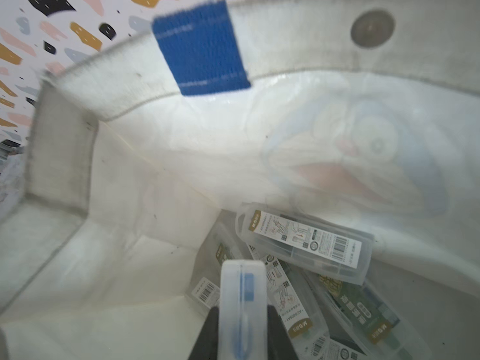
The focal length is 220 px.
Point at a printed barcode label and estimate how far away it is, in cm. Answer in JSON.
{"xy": [328, 245], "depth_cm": 20.9}
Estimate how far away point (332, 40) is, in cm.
8.6
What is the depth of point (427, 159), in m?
0.10
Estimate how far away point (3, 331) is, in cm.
10.0
